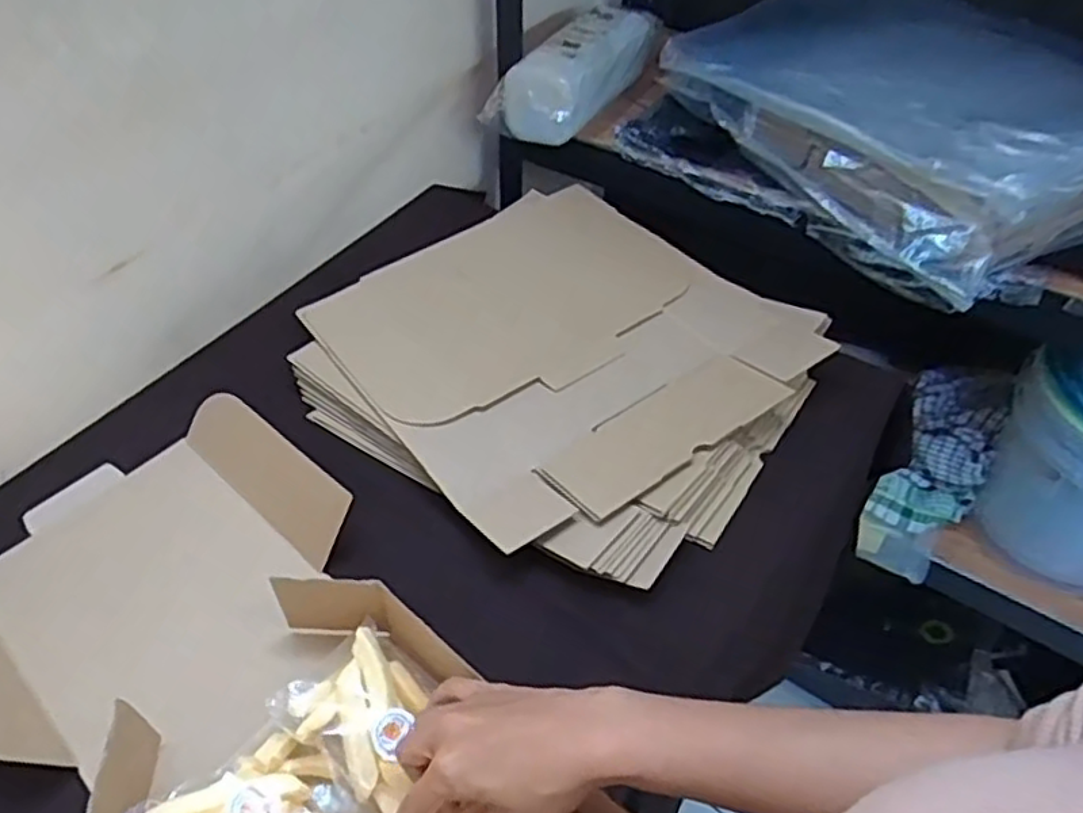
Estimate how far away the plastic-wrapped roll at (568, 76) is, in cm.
87.4
